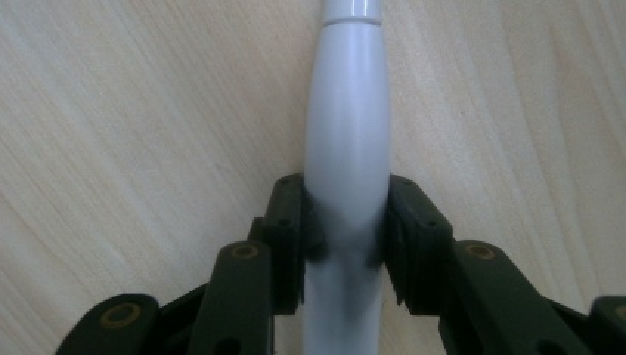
Q: From this vantage point, how far off is pixel <458, 309>? Use a full sentence.
A: Relative to the camera, pixel <458, 309> sits at a depth of 6.6 centimeters.
Q: Is pixel <448, 302> at less than 9 centimeters from the camera? Reply YES or NO.
A: YES.
Q: I want to know how far pixel <33, 190> is from the camera. Use a full sentence.
A: In this image, the depth of pixel <33, 190> is roughly 11.2 centimeters.
Q: How far does the camera sit from pixel <591, 46>? Use a full sentence.
A: Pixel <591, 46> appears at a camera distance of 10.2 centimeters.
Q: how far away is pixel <331, 237> from the camera in this shot
Use a full sentence.
A: Pixel <331, 237> sits 8.5 centimeters from the camera.
Q: Which object, pixel <296, 132> or pixel <505, 320>, has more distance to the camera? Use a full sentence.
A: Between pixel <296, 132> and pixel <505, 320>, the more distant from the lens is pixel <296, 132>.
